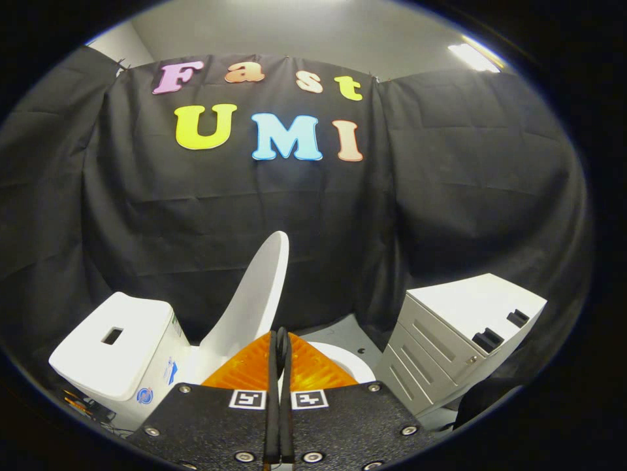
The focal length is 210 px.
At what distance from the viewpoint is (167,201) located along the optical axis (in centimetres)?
83.3

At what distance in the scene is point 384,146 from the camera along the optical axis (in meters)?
1.25

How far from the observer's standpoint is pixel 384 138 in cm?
124.9

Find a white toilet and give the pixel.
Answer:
(121, 357)

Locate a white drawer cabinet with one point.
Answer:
[461,337]

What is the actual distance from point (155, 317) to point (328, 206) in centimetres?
101.1

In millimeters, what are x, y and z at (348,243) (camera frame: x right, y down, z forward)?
(211, 55, 1274)

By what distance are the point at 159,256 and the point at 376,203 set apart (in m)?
1.27

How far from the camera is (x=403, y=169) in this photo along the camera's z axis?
1158 mm

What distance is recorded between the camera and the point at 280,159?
40.69 inches

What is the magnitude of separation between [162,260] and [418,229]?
1355mm

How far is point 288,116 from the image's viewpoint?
1.03m

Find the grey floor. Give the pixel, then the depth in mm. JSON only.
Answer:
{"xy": [340, 334], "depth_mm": 1245}

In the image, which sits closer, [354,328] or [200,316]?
[200,316]

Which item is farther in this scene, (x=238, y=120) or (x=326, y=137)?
(x=326, y=137)

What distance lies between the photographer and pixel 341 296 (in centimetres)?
134.0

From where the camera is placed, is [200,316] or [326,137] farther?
[326,137]

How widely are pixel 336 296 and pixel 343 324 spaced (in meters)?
0.27

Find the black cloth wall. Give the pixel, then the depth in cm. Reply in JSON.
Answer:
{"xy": [186, 216], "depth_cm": 88.1}

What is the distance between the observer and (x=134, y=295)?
30.93 inches

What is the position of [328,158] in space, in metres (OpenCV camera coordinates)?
(0.097, -0.496, 1.140)
